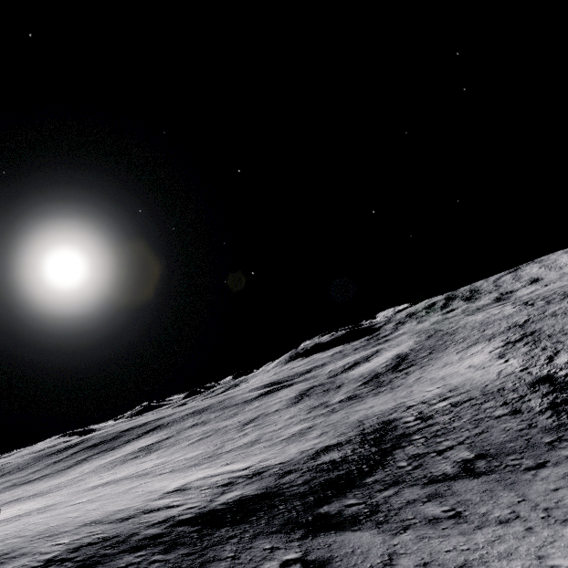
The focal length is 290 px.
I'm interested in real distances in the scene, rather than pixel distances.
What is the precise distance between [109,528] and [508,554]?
16723mm

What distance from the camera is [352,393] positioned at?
4249 centimetres

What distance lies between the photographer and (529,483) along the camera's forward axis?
12144 millimetres

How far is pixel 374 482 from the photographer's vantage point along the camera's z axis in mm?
15128

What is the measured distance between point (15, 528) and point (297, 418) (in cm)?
2582

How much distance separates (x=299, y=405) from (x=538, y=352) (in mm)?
30293

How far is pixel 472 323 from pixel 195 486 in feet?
208

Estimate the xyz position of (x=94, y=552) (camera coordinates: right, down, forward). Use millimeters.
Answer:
(-7863, 11182, 11966)

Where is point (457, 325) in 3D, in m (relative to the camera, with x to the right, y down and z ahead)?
(40.49, 10.12, 68.63)

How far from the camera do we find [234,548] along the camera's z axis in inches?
440

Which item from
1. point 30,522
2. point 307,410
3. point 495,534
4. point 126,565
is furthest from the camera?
point 307,410

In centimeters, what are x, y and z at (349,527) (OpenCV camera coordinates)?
(261, 982, 1164)

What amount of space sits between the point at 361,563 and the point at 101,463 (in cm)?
5773

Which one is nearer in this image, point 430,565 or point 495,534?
point 430,565

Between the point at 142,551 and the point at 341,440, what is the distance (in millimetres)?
15316

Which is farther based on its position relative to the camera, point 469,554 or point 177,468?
point 177,468

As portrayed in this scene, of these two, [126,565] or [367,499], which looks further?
[367,499]

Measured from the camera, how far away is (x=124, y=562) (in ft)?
35.9

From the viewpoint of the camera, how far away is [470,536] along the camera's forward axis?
9.89 meters

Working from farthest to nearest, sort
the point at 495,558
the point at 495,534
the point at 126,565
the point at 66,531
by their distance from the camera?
1. the point at 66,531
2. the point at 126,565
3. the point at 495,534
4. the point at 495,558

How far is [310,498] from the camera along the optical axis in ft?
47.9

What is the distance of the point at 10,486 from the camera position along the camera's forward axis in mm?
54069

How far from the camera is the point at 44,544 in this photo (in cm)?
1314
